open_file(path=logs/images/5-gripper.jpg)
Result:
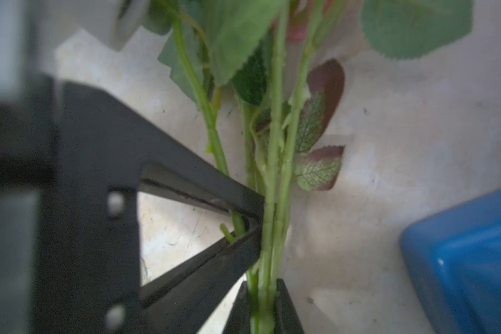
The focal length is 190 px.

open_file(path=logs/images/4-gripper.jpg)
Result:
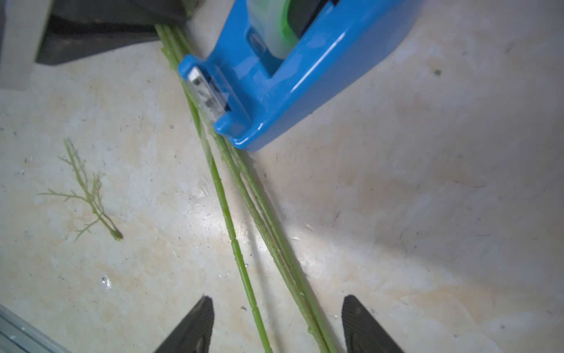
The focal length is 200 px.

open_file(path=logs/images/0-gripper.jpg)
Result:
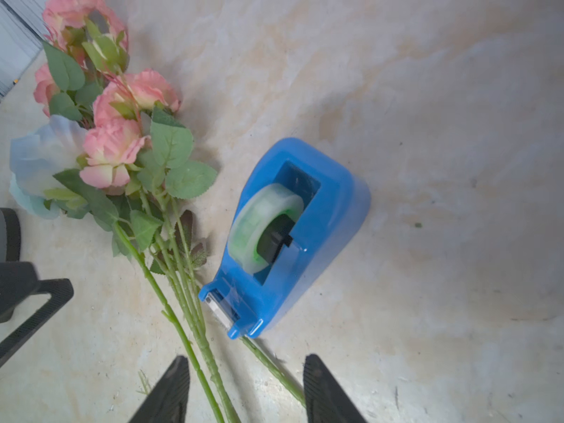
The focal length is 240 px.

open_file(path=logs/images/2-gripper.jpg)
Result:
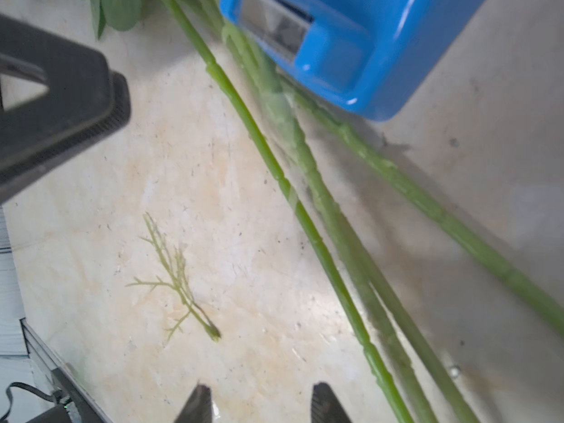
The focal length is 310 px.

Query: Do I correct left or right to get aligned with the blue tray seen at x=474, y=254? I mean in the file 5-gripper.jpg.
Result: right
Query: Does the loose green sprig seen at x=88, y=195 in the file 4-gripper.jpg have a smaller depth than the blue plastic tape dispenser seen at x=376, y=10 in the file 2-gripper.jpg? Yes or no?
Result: no
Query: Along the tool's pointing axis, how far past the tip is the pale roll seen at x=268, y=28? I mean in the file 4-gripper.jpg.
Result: 0.032 metres
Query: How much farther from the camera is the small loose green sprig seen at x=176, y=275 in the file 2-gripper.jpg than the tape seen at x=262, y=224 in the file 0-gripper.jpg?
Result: 0.088 metres
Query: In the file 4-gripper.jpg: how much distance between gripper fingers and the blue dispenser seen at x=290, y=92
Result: 0.090 metres
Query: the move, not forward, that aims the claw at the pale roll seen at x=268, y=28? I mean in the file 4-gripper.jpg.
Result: left: 0.005 metres and up: 0.104 metres
